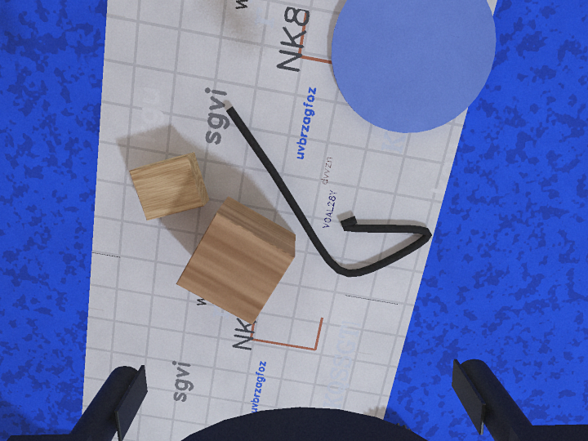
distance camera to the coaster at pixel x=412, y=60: 0.25 m
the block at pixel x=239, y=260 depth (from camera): 0.24 m
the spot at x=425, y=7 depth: 0.24 m
